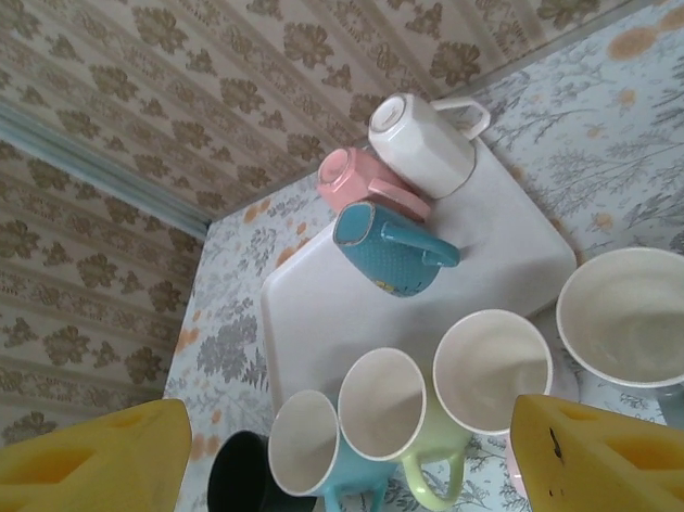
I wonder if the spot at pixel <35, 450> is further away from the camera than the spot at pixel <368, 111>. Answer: no
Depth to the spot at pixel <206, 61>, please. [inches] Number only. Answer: 23.3
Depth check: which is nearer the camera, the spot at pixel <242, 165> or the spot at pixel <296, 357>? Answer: spot at pixel <296, 357>
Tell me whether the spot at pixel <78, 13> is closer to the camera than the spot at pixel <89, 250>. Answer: yes
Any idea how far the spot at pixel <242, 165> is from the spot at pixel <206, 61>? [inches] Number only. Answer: 8.7
